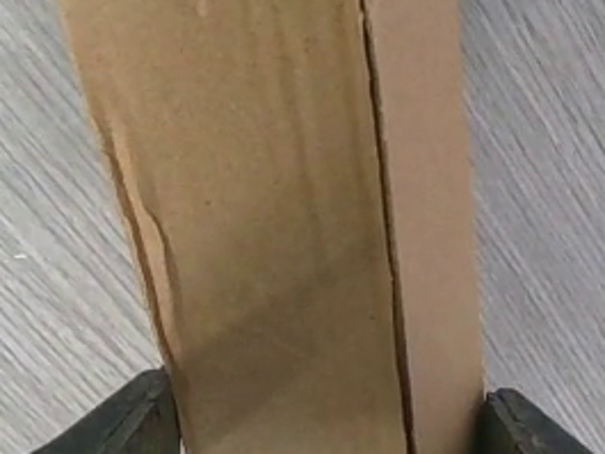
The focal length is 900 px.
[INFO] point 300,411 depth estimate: 13.7 centimetres
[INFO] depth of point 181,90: 12.0 centimetres
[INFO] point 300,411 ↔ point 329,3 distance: 6.1 centimetres
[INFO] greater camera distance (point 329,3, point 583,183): Point 583,183
